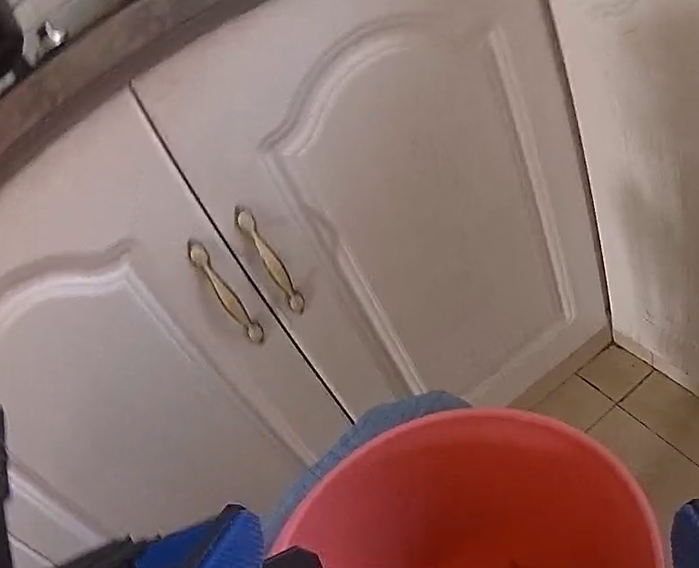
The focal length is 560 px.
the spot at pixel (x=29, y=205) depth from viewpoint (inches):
16.5
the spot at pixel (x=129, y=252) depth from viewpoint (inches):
18.8
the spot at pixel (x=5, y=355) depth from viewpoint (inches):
17.8
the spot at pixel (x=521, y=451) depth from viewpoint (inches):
12.2
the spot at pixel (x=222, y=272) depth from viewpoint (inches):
20.6
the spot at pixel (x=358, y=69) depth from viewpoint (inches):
19.5
